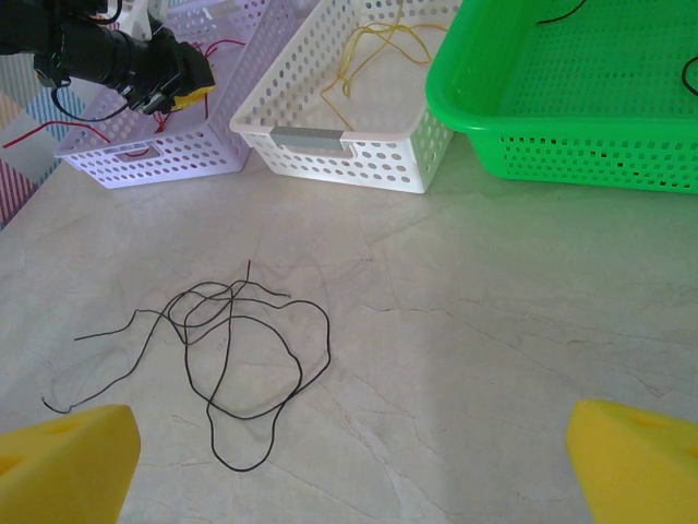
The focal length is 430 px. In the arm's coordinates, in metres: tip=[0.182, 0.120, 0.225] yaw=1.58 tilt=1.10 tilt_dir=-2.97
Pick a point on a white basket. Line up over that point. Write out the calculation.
White basket: at (394, 152)
Where the gripper would land: (460, 514)
Error right in the picture ~ -0.006 m
Error up in the picture ~ 0.260 m
Picture right, in the arm's axes = (cos(yaw), sin(yaw)) = (cos(1.58), sin(1.58)) = (-0.009, 1.000)
Picture up, in the arm's axes = (-sin(yaw), cos(yaw)) = (-1.000, -0.009)
Move = error right * picture right + error up * picture up = -0.006 * (-0.009, 1.000) + 0.260 * (-1.000, -0.009) = (-0.260, -0.008) m
Target = tip + move = (0.182, 0.120) + (-0.260, -0.008) = (-0.078, 0.112) m
Distance to move = sqrt((-0.260)**2 + (-0.008)**2) = 0.260 m
Lined up before the move (within 0.02 m)? 0.260 >= 0.02, so no
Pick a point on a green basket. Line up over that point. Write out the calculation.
Green basket: at (578, 98)
Where the gripper would land: (460, 514)
Error right in the picture ~ 0.164 m
Error up in the picture ~ 0.330 m
Picture right, in the arm's axes = (cos(yaw), sin(yaw)) = (cos(1.58), sin(1.58)) = (-0.009, 1.000)
Picture up, in the arm's axes = (-sin(yaw), cos(yaw)) = (-1.000, -0.009)
Move = error right * picture right + error up * picture up = 0.164 * (-0.009, 1.000) + 0.330 * (-1.000, -0.009) = (-0.331, 0.161) m
Target = tip + move = (0.182, 0.120) + (-0.331, 0.161) = (-0.149, 0.281) m
Distance to move = sqrt((-0.331)**2 + 0.161**2) = 0.368 m
Lined up before the move (within 0.02 m)? 0.368 >= 0.02, so no
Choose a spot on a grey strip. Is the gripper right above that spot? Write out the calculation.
Grey strip: at (297, 137)
Where the gripper would land: (460, 514)
Error right in the picture ~ -0.089 m
Error up in the picture ~ 0.293 m
Picture right, in the arm's axes = (cos(yaw), sin(yaw)) = (cos(1.58), sin(1.58)) = (-0.009, 1.000)
Picture up, in the arm's axes = (-sin(yaw), cos(yaw)) = (-1.000, -0.009)
Move = error right * picture right + error up * picture up = -0.089 * (-0.009, 1.000) + 0.293 * (-1.000, -0.009) = (-0.292, -0.092) m
Target = tip + move = (0.182, 0.120) + (-0.292, -0.092) = (-0.110, 0.028) m
Distance to move = sqrt((-0.292)**2 + (-0.092)**2) = 0.306 m
Lined up (within 0.02 m)? 0.306 >= 0.02, so no
